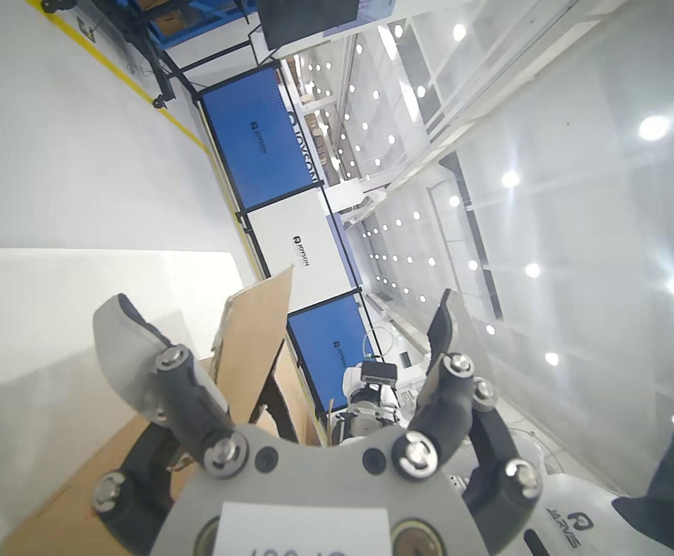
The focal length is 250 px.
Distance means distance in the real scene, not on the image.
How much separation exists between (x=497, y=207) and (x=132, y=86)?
525.3cm

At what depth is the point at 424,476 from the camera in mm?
52

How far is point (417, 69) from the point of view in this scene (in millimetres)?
4470

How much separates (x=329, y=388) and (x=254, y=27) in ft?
13.017

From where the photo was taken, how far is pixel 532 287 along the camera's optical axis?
4262mm

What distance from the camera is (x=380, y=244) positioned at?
23.139 ft

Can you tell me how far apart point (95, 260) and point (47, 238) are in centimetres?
88.1

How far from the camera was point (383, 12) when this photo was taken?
254.3cm

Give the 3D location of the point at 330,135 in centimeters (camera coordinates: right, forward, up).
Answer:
(23.1, 634.6, 376.2)

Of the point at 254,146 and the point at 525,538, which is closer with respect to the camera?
the point at 525,538

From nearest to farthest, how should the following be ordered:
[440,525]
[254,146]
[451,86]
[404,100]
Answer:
1. [440,525]
2. [254,146]
3. [451,86]
4. [404,100]

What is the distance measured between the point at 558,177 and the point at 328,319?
386.7cm

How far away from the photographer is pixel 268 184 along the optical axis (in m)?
2.989

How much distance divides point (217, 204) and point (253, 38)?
61.04 inches

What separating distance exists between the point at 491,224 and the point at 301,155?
12.485 ft

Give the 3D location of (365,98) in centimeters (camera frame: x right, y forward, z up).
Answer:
(101.5, 569.0, 425.7)

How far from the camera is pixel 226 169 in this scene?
297.2 centimetres

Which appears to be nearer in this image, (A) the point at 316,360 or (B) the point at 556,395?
(A) the point at 316,360

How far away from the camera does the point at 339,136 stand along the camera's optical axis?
251.85 inches

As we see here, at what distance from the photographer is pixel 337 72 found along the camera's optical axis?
525.5 cm

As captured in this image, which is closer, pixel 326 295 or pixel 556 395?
pixel 326 295

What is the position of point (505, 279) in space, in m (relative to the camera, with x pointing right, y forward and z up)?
(3.497, 4.694, 0.061)

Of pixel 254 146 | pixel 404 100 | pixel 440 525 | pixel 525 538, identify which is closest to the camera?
pixel 440 525
